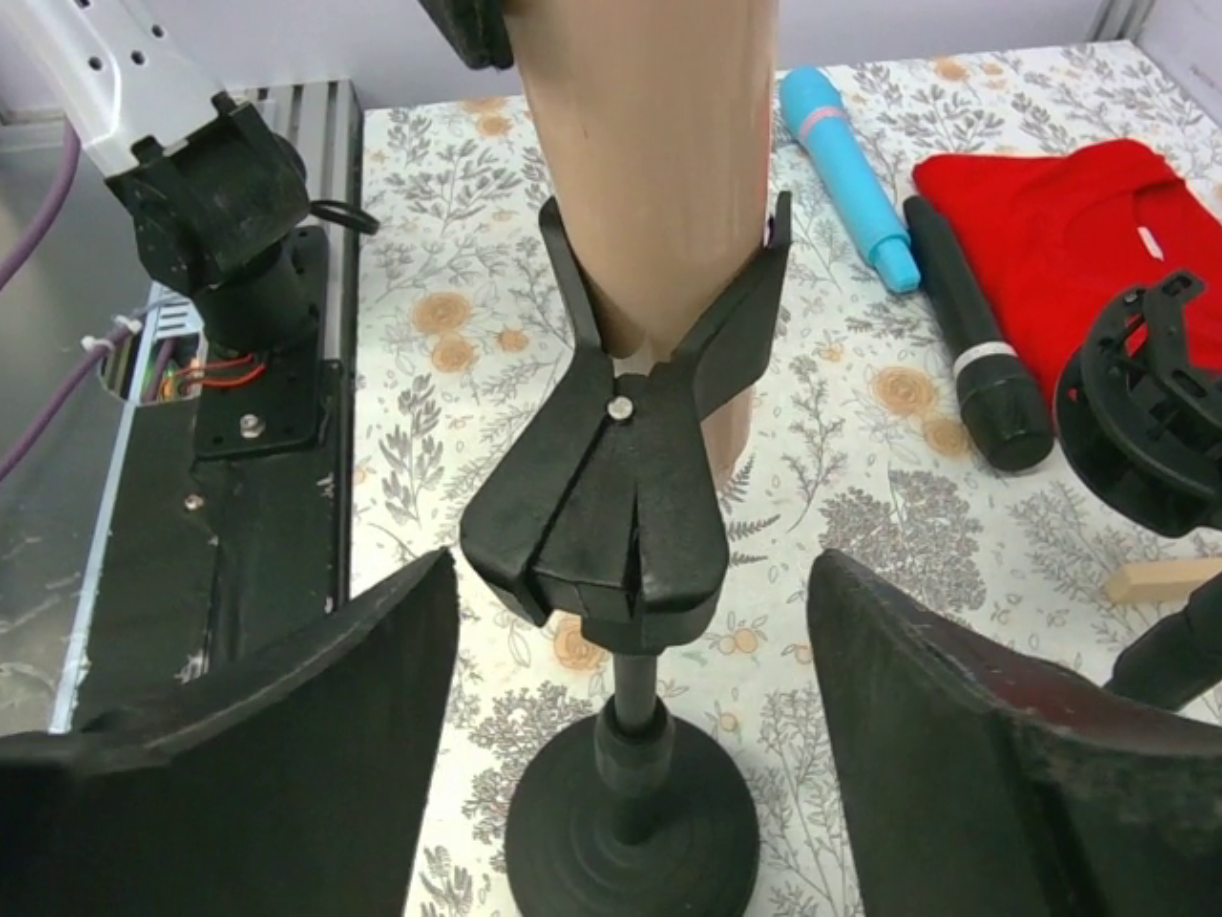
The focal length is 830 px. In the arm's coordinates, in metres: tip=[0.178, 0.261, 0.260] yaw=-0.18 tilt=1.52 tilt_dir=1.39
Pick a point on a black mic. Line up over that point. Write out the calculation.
Black mic: pixel (1001, 400)
Going straight down, the gripper lands at: (640, 786)
Offset right in the image ~ 0.198 m
Offset up in the image ~ 0.228 m
Image right, in the arm's axes = (cos(yaw), sin(yaw)) = (cos(-0.18), sin(-0.18)) = (0.984, -0.179)
Image up, in the arm's axes = (-sin(yaw), cos(yaw)) = (0.179, 0.984)
Move = offset right * image right + offset up * image up = 0.198 * (0.984, -0.179) + 0.228 * (0.179, 0.984) = (0.236, 0.189) m
Target = tip + move = (0.178, 0.261) + (0.236, 0.189) = (0.414, 0.450) m
Distance to move = sqrt(0.236**2 + 0.189**2) = 0.302 m
Already lined up (within 0.02 m)? 0.302 >= 0.02, so no
